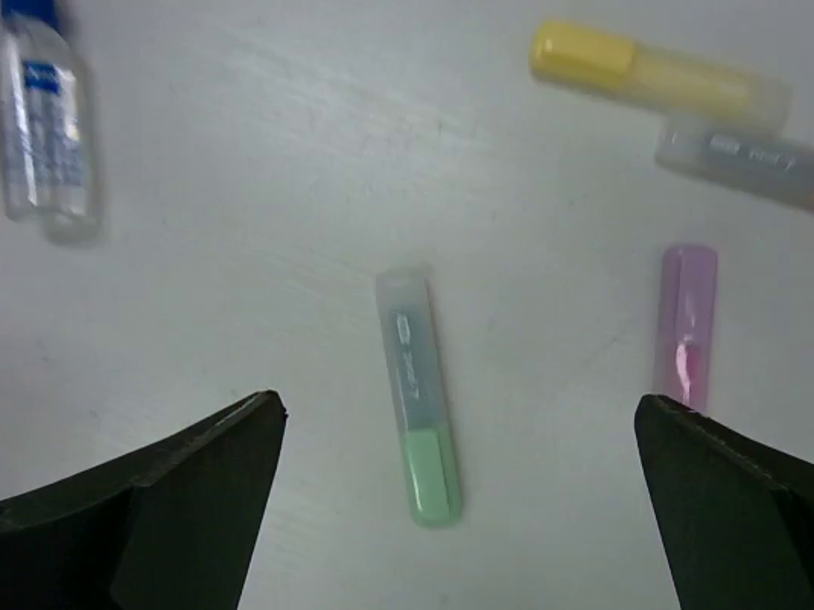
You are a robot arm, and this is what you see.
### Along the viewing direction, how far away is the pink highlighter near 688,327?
26.3 cm

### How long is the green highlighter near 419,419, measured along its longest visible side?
11.8 cm

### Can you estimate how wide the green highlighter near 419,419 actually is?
2.4 cm

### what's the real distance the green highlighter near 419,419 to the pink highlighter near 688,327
12.6 cm

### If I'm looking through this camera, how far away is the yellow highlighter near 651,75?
26.5 cm

